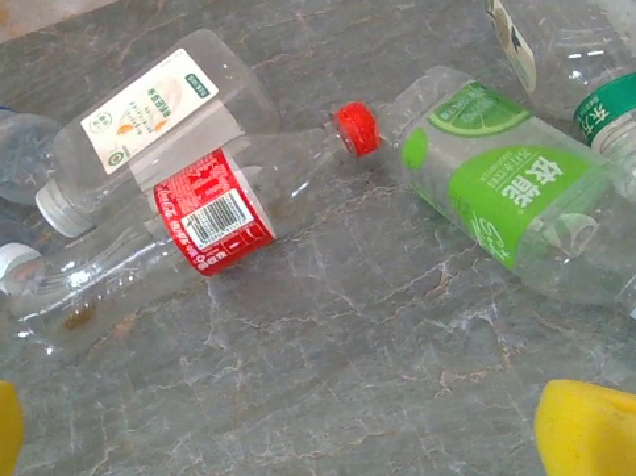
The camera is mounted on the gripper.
If the robot picked up the red-label bottle near (206,216), would it need to carry it left or right to reach the green-label bottle near (502,190)?
right
So, is the white-label bottle near (146,112) currently right of my fingers?
No.
When the white-label bottle near (146,112) is moved to the green-label bottle near (502,190), is the motion up or down in the image?
down
Imagine the robot picked up the white-label bottle near (146,112) and placed it at the green-label bottle near (502,190). Would it have moved the object closer to the camera or farther from the camera?
closer
Would the gripper fingertips overshoot the red-label bottle near (206,216) given a forward move of 70 millimeters?
No.
Assuming the white-label bottle near (146,112) stays put, should the red-label bottle near (206,216) be carried down or up in the picture to reach it?
up
